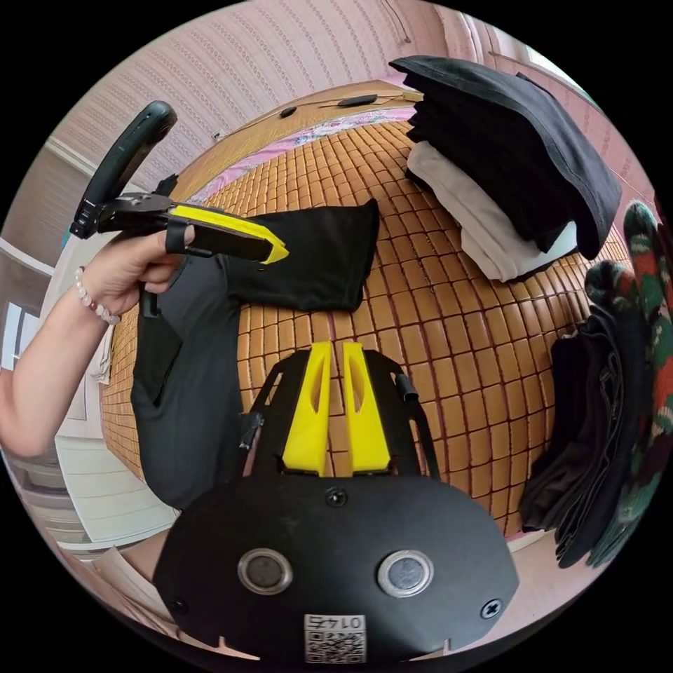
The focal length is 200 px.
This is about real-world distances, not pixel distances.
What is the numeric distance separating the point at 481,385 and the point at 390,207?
0.859 ft

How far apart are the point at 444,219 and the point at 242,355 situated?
1.114 ft

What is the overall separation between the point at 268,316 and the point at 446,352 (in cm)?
22.9

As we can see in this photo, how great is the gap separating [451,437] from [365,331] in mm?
146

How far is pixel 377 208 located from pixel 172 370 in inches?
18.58

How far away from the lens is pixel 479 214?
5.92 inches

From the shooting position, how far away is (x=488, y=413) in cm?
16.0

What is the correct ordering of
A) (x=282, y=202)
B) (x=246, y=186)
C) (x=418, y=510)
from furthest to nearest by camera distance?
1. (x=246, y=186)
2. (x=282, y=202)
3. (x=418, y=510)

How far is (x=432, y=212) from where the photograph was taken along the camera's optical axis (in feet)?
0.723

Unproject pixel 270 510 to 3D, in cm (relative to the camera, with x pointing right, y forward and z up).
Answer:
(-1.8, 3.9, -4.4)

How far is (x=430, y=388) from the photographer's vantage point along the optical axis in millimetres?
185

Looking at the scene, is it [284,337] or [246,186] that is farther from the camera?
[246,186]

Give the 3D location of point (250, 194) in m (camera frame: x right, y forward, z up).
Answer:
(-0.210, 0.367, 0.361)

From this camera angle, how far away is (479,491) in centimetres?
14.3

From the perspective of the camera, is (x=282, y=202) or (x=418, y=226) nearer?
(x=418, y=226)

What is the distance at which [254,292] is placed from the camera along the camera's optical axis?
0.889 feet

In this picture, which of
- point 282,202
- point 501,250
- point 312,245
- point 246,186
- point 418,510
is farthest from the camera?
point 246,186

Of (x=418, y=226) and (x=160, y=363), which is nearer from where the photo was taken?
(x=418, y=226)

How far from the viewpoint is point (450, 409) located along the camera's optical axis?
0.572 ft

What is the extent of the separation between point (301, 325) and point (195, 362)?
20.9cm

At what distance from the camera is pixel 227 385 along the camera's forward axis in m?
0.251

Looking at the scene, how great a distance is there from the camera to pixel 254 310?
0.900 ft

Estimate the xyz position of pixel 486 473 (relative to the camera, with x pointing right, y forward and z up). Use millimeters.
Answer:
(159, 146, -137)
